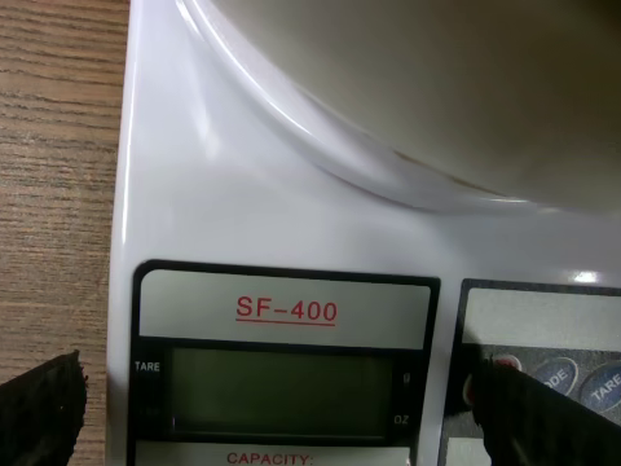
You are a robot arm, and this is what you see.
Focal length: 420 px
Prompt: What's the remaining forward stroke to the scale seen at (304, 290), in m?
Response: 0.007 m

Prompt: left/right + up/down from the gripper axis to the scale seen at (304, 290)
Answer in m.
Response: 0.004 m to the right and 0.020 m up

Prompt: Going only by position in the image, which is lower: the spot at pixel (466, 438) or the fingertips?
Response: the spot at pixel (466, 438)

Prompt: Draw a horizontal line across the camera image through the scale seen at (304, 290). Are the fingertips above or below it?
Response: below

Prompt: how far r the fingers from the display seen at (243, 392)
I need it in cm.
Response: 1.0 cm

